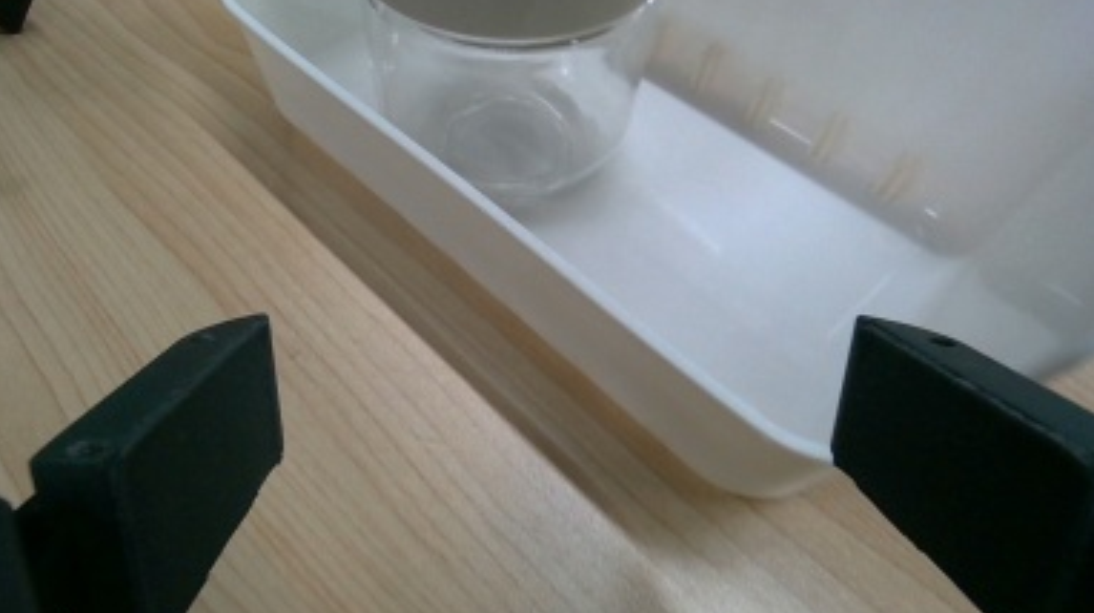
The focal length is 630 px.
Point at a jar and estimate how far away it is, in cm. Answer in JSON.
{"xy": [511, 104], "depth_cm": 15.8}
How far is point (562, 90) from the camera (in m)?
0.157
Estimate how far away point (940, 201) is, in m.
0.196
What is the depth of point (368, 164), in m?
0.182
